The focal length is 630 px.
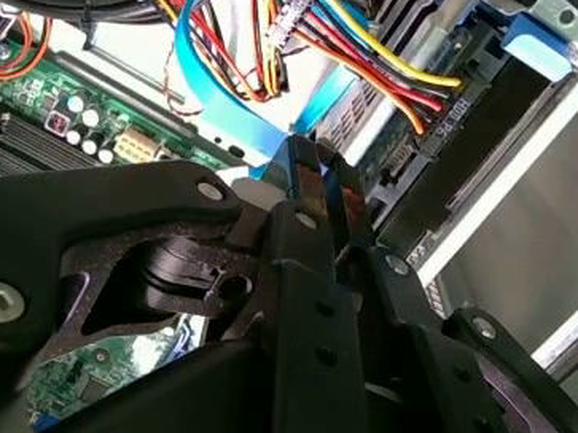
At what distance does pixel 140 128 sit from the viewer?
32.1 cm

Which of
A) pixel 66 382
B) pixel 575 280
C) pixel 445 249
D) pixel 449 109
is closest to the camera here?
pixel 449 109

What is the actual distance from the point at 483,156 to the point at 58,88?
0.224 m

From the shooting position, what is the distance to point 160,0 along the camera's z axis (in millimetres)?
232

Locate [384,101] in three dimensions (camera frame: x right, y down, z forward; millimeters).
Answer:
(27, -32, 178)

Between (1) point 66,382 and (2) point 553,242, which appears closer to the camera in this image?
(2) point 553,242

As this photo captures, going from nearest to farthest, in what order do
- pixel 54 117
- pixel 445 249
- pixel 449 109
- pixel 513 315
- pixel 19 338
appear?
pixel 19 338, pixel 449 109, pixel 445 249, pixel 513 315, pixel 54 117

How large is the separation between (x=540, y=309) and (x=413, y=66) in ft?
0.397

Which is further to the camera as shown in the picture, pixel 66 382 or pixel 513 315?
pixel 66 382

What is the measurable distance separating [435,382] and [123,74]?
0.269 metres

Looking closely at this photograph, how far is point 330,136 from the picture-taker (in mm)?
233

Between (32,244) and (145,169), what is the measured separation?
32 mm

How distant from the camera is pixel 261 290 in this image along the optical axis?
0.103 meters

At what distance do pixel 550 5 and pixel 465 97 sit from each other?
0.029 m

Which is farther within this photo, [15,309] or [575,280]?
[575,280]

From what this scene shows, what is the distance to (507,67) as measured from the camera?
16.5 cm

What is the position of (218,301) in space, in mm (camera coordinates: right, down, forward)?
(-13, 15, 114)

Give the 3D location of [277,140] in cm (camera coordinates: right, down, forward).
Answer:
(-0.3, -2.0, 16.7)

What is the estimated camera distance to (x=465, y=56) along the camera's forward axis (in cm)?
16.6

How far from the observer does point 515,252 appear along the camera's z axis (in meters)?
0.275

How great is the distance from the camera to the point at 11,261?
0.245 feet

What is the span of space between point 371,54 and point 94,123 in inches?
7.55

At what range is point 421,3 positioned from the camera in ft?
0.687
